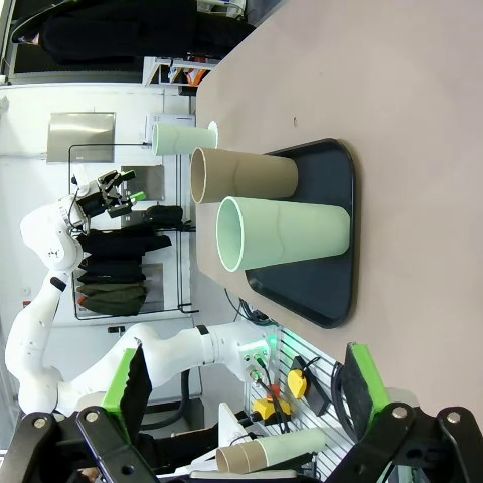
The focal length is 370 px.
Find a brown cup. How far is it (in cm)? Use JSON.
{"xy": [221, 173], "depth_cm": 50.7}
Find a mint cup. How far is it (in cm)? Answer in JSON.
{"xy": [260, 231], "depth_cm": 39.2}
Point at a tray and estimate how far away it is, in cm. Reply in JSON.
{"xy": [316, 289], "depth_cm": 54.1}
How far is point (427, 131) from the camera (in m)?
0.33
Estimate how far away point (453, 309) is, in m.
0.31
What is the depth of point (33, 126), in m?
3.55
